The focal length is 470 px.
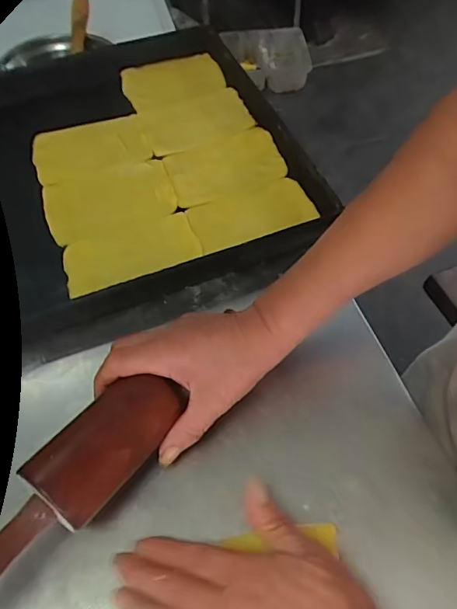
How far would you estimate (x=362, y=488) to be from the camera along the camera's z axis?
391 millimetres

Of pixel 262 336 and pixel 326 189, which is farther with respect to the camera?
pixel 326 189

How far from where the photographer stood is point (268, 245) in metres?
0.486

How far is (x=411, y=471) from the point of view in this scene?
39.6cm

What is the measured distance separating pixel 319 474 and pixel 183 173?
0.369 m

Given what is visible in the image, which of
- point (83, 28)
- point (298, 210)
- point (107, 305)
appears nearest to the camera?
point (107, 305)

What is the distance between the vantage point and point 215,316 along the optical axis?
0.404 metres

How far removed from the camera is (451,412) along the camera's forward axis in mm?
451

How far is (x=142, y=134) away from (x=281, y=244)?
242 millimetres

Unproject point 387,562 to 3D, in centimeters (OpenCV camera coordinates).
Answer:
(12.4, 20.2, 36.6)

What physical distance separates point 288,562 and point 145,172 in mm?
432

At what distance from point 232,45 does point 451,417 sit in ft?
6.518

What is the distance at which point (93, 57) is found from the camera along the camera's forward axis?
0.647 meters

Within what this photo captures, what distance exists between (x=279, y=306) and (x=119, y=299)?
6.74 inches

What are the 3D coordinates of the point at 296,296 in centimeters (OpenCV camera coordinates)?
(5.4, -0.6, 37.1)

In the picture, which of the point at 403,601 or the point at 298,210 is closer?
the point at 403,601

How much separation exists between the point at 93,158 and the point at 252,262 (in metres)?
0.244

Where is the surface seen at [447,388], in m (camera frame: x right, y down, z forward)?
(0.214, 0.082, 0.459)

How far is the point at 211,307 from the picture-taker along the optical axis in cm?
48.2

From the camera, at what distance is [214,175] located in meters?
0.571

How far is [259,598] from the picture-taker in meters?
0.297

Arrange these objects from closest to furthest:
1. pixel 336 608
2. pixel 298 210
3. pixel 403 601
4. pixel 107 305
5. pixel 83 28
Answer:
pixel 336 608 → pixel 403 601 → pixel 107 305 → pixel 298 210 → pixel 83 28
